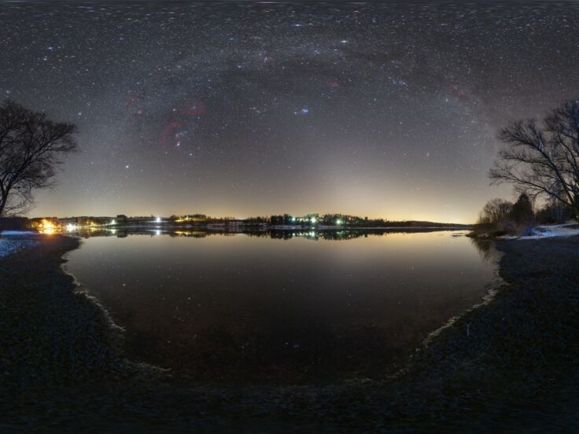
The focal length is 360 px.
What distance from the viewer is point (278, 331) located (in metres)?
9.72

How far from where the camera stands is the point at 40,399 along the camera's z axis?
18.8 ft

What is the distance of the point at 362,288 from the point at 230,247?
24278 millimetres

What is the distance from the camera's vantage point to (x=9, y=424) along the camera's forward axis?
198 inches

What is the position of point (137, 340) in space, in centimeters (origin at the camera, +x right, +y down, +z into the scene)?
(-372, 303, 866)

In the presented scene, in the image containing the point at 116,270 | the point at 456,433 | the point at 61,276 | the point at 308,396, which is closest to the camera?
the point at 456,433

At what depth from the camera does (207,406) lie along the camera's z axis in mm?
5713

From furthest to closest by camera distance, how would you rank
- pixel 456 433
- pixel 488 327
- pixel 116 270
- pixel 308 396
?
pixel 116 270 → pixel 488 327 → pixel 308 396 → pixel 456 433

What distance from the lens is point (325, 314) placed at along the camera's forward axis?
11.5 meters

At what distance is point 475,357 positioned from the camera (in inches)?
297

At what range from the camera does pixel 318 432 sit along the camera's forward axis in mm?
5068

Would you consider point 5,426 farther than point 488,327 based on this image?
No

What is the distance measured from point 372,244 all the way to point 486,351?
36.7m

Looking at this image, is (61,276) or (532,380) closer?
(532,380)

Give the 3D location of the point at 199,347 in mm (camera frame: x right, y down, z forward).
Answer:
(-2128, 3095, 8382)

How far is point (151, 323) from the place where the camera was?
10223 millimetres

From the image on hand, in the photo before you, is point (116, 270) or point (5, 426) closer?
point (5, 426)

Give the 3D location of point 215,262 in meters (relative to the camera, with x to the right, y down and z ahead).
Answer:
(-5.30, 3.24, 25.31)

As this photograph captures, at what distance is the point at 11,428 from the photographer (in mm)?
4977

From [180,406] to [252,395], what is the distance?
1179mm

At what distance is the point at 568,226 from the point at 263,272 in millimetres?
52473

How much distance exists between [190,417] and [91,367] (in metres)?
2.82

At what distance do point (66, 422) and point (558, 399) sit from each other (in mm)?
7671
